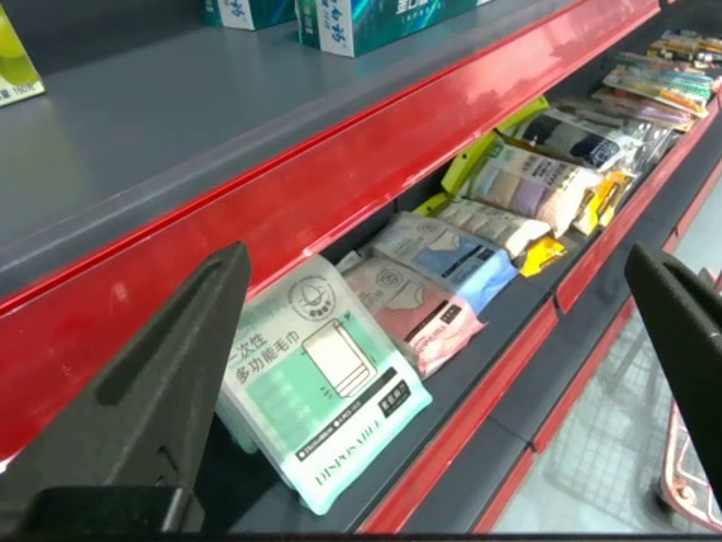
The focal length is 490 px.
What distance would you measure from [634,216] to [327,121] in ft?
2.697

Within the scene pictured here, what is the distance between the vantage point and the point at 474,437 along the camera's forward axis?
948 millimetres

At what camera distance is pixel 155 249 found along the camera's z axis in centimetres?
16.0

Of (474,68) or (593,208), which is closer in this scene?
(474,68)

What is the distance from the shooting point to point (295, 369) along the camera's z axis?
50.7cm

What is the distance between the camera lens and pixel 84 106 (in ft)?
0.727

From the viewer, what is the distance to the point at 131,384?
8.9 centimetres

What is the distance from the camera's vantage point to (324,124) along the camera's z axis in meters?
0.198

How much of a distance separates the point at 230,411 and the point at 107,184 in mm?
375

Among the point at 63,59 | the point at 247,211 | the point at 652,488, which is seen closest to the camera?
the point at 247,211

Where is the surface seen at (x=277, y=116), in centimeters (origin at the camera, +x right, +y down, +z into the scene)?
(-3.2, -6.0, 19.7)

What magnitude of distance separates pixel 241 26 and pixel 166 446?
26.6 centimetres

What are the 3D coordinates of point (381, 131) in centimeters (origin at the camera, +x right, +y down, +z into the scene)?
(0.9, -6.0, 21.4)

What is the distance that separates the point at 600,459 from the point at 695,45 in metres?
1.148

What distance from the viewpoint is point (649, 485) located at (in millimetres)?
976

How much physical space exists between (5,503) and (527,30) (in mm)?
307

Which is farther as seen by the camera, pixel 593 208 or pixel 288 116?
pixel 593 208

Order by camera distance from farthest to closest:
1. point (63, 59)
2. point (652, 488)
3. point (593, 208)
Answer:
point (652, 488)
point (593, 208)
point (63, 59)

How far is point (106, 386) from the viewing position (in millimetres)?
87

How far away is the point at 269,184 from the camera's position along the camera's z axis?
0.598 feet

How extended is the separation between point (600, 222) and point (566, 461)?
1.791 ft

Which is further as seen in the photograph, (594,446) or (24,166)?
(594,446)

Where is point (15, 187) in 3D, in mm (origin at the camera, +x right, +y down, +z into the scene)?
(-113, -27, 172)
